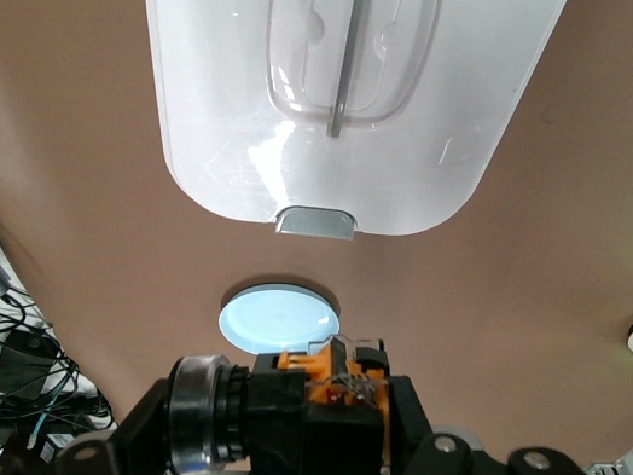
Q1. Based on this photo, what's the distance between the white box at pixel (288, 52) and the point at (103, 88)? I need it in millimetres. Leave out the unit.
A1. 269

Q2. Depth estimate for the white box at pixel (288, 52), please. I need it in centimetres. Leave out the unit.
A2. 28

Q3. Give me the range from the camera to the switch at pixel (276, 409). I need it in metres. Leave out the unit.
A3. 0.13

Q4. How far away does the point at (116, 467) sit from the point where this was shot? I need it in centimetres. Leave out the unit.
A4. 11

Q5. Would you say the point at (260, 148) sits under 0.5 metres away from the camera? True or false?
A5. true

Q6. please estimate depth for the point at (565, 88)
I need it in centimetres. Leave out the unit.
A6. 46

